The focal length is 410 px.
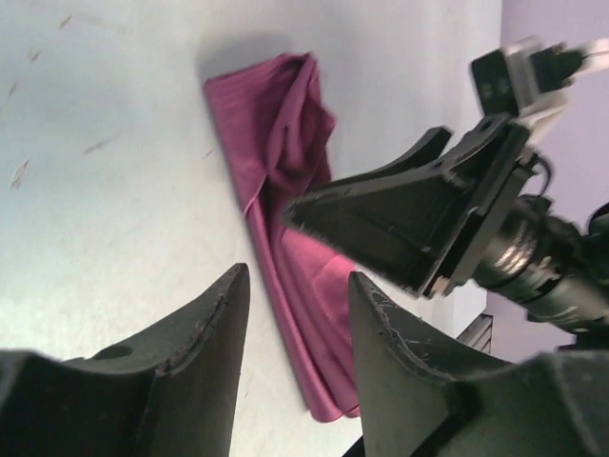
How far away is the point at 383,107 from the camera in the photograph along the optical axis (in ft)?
1.240

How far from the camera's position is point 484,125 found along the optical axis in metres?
0.211

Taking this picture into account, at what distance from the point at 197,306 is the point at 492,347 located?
0.864 m

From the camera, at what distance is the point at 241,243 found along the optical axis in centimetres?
24.1

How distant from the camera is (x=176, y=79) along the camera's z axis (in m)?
0.199

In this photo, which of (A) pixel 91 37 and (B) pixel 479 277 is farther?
(B) pixel 479 277

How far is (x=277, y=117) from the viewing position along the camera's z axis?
0.222 meters

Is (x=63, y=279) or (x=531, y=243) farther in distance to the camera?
(x=531, y=243)

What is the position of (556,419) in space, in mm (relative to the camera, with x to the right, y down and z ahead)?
(20, 15, 32)

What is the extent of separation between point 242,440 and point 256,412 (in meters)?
0.018

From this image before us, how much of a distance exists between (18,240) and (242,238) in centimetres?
11.6

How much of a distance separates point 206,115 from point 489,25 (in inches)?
25.02

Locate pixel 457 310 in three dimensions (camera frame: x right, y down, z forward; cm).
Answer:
(23.5, 12.7, 62.9)

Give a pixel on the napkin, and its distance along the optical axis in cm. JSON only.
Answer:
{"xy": [273, 162], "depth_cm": 22.3}

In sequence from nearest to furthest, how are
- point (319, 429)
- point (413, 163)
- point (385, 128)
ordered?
point (413, 163) < point (319, 429) < point (385, 128)

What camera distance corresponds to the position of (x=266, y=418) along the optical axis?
0.897 ft

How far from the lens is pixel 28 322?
0.502ft

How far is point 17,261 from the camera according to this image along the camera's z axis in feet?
0.488
